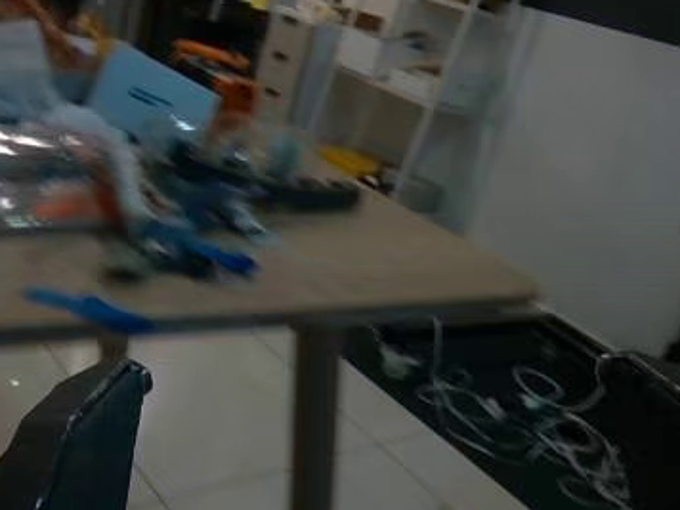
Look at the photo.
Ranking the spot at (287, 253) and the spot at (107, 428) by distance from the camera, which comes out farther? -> the spot at (287, 253)
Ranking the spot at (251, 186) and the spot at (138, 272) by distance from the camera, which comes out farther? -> the spot at (251, 186)
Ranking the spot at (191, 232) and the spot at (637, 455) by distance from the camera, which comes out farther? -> the spot at (191, 232)
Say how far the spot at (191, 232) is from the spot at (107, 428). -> approx. 48.4 centimeters
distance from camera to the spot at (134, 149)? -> approx. 61.1 centimeters
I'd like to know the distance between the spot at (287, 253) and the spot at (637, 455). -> approx. 52.0 centimeters
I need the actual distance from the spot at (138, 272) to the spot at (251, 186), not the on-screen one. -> approx. 18.0 centimeters
